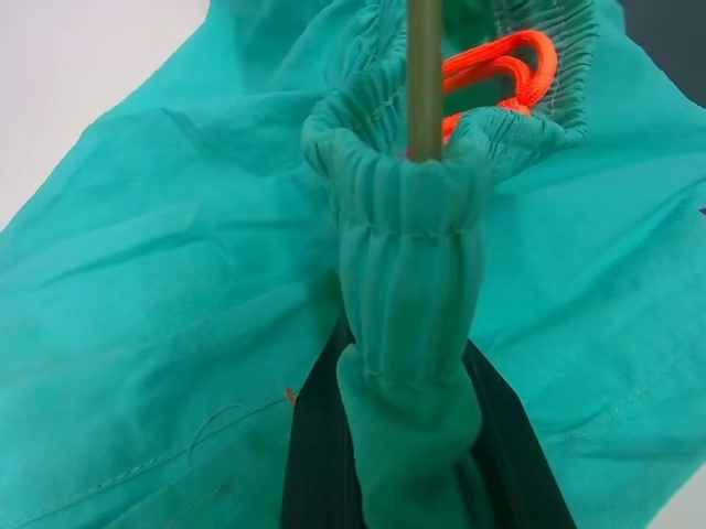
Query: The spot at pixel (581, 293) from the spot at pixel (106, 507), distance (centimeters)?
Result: 12.2 centimeters
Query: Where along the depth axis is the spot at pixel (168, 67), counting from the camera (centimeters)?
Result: 14.9 centimeters
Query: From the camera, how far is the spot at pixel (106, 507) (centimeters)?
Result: 9.3 centimeters
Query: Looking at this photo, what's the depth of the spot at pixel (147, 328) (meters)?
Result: 0.105 meters
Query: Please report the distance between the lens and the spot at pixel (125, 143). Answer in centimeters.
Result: 13.0 centimeters
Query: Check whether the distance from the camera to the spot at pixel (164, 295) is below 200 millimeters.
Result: yes
